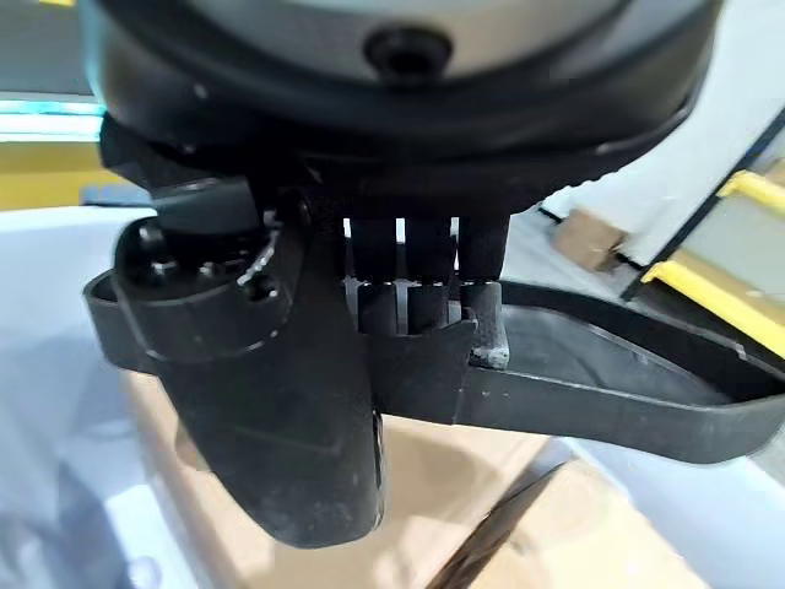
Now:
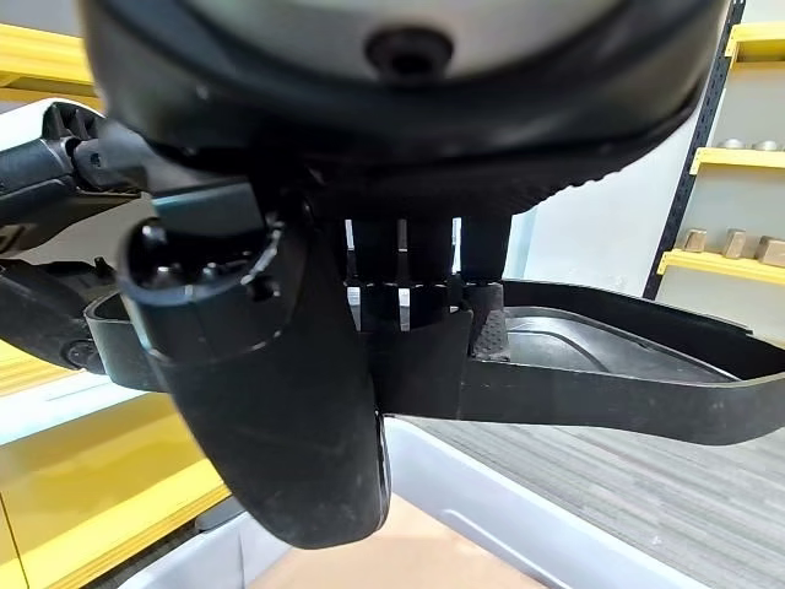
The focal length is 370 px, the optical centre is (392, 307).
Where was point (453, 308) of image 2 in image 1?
moved
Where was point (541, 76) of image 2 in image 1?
on the gripper
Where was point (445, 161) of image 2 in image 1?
on the gripper
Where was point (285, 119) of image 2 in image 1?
on the gripper
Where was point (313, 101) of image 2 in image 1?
on the gripper
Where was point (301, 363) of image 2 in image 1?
on the gripper
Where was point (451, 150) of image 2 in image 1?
on the gripper
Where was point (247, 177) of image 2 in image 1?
on the gripper
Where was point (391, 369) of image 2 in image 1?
moved
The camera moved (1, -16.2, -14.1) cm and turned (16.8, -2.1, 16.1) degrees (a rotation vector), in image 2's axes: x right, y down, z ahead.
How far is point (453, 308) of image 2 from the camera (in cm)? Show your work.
Same point in image 1: it moved, so can't triangulate
Estimated depth ≈ 11.8 cm
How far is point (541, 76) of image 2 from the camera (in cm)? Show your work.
Same point in image 1: it moves with the camera, so can't triangulate
Estimated depth ≈ 4.7 cm
